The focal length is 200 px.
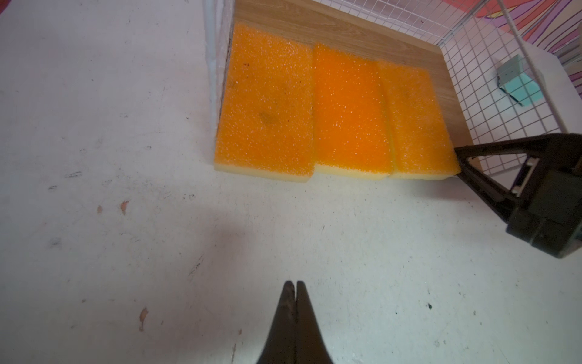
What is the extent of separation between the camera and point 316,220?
170 millimetres

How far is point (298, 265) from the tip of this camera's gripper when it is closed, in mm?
60

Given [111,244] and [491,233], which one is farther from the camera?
[491,233]

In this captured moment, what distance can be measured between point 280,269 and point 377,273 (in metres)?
0.09

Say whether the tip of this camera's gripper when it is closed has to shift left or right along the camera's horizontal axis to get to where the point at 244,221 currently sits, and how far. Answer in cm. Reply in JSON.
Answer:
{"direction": "left", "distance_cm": 3.5}

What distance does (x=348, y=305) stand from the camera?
155 mm

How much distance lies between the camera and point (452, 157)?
0.652 ft

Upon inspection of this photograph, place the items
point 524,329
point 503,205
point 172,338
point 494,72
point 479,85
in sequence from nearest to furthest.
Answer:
point 172,338 < point 503,205 < point 524,329 < point 479,85 < point 494,72

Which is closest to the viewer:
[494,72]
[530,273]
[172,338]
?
[172,338]

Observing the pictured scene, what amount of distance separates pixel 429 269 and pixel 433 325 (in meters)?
0.04

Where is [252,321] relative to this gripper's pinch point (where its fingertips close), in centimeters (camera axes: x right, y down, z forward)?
(-2.6, 3.7, 3.9)

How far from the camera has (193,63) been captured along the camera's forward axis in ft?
0.59

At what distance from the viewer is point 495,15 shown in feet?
1.50

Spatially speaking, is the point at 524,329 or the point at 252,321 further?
the point at 524,329

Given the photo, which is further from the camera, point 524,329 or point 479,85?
point 479,85

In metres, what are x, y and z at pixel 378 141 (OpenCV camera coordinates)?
(0.075, -0.030, 0.179)

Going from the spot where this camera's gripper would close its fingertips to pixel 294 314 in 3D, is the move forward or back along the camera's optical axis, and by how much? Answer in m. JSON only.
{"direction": "back", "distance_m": 0.022}

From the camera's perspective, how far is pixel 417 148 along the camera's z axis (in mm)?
188

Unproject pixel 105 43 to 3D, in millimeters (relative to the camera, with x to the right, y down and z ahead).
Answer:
(-148, -100, 160)

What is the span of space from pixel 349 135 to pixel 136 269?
0.17 m

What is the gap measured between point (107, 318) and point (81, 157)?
0.308 feet

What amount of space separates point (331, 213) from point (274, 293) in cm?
7.4

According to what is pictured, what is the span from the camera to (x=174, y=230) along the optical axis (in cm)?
13.5

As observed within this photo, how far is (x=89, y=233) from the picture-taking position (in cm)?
12.1

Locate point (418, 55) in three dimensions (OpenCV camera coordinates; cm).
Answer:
(17.0, -15.6, 27.5)

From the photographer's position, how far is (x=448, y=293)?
0.19 metres
